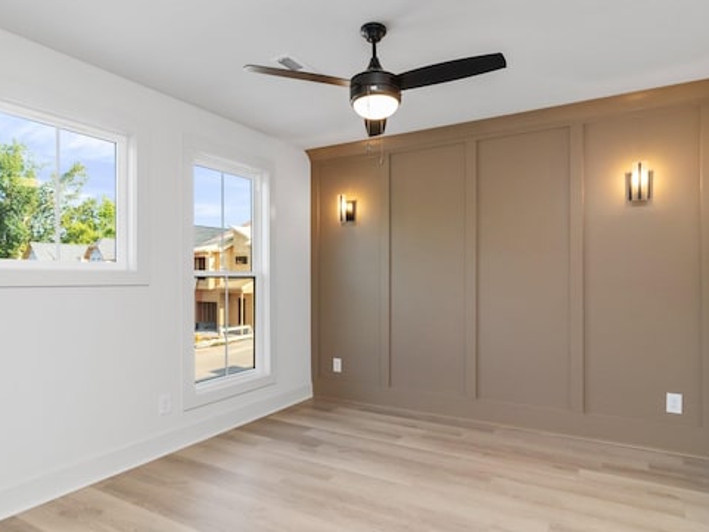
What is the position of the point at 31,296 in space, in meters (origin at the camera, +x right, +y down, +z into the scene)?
(-1.75, 0.17, 2.60)

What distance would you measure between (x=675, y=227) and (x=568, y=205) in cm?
72

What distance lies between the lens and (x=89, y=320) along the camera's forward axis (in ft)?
9.38

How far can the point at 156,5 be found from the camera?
2.28 m

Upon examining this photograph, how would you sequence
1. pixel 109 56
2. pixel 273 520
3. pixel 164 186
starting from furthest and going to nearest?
pixel 164 186
pixel 109 56
pixel 273 520

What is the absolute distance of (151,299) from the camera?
10.5 ft

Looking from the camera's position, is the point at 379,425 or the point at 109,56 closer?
the point at 109,56

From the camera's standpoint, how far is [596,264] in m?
3.28

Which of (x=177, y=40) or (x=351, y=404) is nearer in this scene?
(x=177, y=40)

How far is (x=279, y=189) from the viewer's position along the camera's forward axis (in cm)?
434

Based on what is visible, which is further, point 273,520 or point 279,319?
point 279,319

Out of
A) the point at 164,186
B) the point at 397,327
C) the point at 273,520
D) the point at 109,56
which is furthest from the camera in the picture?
the point at 397,327

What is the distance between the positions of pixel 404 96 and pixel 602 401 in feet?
8.72

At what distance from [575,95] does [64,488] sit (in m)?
4.10

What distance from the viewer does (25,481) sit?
2520 mm

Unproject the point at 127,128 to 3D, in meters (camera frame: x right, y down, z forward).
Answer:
(-1.46, -0.88, 3.10)

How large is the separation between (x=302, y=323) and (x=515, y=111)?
273cm

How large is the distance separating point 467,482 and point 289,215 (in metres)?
2.84

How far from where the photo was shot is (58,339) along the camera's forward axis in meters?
2.71

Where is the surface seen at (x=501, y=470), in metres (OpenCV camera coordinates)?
(0.94, 1.30, 2.78)

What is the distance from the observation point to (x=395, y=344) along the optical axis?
4170 millimetres

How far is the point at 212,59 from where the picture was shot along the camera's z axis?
2813 mm

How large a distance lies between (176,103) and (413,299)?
243cm
